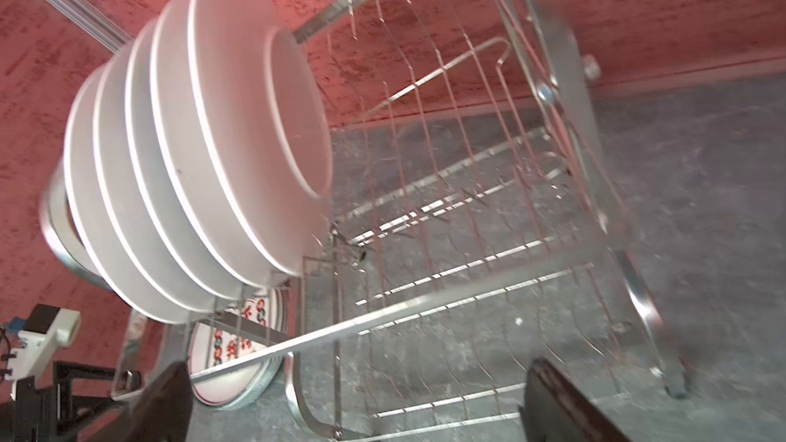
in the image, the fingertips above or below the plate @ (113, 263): Below.
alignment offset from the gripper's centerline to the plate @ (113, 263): Left 12.6 cm / down 4.8 cm.
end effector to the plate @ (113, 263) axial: 10.1 cm.
